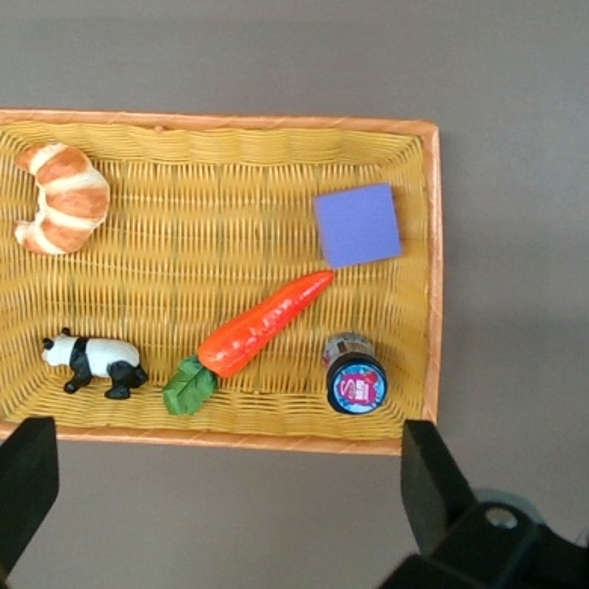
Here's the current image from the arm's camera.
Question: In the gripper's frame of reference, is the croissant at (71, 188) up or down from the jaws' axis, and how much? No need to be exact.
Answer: 7cm up

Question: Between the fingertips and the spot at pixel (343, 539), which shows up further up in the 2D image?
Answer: the fingertips

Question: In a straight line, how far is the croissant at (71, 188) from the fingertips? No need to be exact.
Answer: about 38cm

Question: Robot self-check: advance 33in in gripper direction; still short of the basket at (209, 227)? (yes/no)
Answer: no

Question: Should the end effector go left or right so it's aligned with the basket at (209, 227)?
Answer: left

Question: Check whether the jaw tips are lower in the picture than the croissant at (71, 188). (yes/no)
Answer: yes

